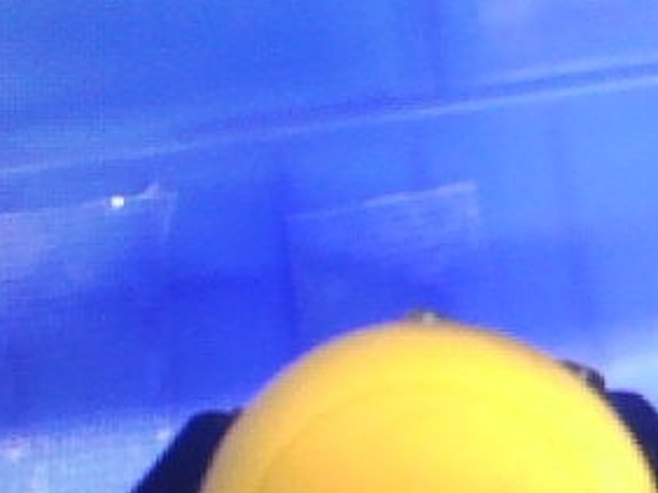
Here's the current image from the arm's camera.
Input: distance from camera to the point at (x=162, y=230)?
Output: 185 mm.
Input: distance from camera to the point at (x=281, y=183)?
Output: 182 mm.
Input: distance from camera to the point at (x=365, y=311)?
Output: 177 mm.
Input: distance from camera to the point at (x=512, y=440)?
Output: 89 mm.
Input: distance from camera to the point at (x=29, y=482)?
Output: 183 mm.
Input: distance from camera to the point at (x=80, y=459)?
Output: 183 mm.
